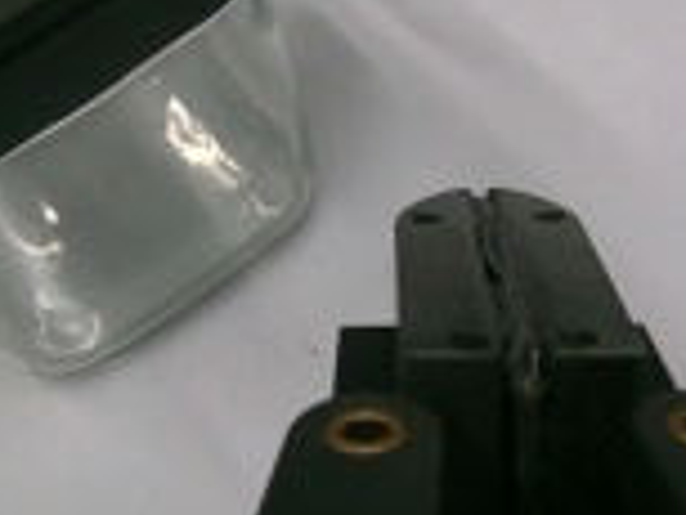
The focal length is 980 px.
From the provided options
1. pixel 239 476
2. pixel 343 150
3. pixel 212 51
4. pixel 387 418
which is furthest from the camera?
pixel 343 150

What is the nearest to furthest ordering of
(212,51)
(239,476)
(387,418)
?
(387,418) < (212,51) < (239,476)

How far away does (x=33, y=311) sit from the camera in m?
0.166

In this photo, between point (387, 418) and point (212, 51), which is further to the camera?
point (212, 51)

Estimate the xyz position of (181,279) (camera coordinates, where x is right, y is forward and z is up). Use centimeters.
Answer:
(-2.9, 18.2, -0.4)

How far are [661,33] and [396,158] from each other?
0.065 meters

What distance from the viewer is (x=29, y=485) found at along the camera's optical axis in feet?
0.589

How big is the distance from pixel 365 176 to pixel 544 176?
0.036 meters

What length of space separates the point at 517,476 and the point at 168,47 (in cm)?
8.2

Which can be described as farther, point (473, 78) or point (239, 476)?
point (473, 78)

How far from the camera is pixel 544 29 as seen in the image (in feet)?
0.695

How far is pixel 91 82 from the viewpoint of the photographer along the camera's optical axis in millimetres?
130

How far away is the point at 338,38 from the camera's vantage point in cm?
21.7

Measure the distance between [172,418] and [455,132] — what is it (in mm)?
80

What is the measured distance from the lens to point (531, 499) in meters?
0.077

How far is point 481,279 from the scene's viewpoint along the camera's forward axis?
0.087 m

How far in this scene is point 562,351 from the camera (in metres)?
0.074

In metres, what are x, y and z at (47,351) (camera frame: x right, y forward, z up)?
(-0.053, 0.180, -0.017)

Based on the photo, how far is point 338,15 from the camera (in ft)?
0.724

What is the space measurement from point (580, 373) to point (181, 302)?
0.122m

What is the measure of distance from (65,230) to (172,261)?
2.8 centimetres

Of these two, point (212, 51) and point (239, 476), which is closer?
point (212, 51)

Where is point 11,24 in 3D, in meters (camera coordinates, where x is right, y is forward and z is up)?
(-0.039, 0.117, 0.028)
